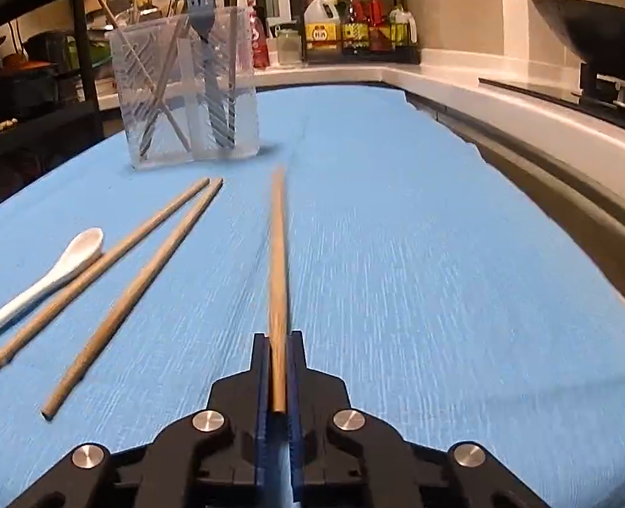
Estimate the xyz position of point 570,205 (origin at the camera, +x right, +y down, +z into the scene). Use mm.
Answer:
(232, -42, 290)

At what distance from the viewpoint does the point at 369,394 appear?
0.400 ft

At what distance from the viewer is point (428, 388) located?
12.2cm

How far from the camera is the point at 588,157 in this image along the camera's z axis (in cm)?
24.8

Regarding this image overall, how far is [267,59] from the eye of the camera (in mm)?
1375

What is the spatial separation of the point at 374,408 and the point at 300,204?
172 millimetres

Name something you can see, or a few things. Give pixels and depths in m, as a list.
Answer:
- chopstick [276, 268]: 0.188 m

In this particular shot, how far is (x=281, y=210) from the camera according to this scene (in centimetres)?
25.2

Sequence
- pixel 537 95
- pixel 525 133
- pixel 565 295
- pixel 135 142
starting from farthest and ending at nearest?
pixel 537 95 → pixel 135 142 → pixel 525 133 → pixel 565 295

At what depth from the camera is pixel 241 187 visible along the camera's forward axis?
0.30 m

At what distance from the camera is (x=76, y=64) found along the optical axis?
3.228ft

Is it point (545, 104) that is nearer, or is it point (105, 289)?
point (105, 289)

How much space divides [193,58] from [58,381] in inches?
12.71

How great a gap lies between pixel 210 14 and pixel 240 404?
0.36 metres

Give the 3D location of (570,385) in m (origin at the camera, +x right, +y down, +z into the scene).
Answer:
(0.095, 0.047, 0.113)

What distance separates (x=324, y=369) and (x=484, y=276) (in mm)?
98

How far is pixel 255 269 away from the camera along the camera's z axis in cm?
19.2

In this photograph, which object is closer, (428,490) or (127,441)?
(428,490)
